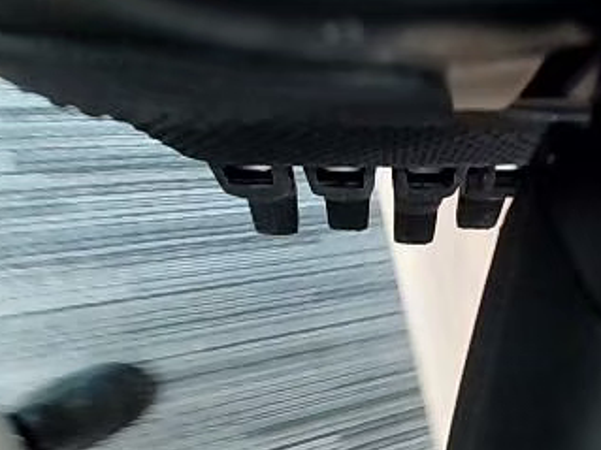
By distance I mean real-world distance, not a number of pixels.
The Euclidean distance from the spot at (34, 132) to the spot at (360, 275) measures 35.7 cm.
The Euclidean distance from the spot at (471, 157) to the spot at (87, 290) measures 56.4 cm.
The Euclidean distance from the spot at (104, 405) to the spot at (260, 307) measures 18.2 cm.
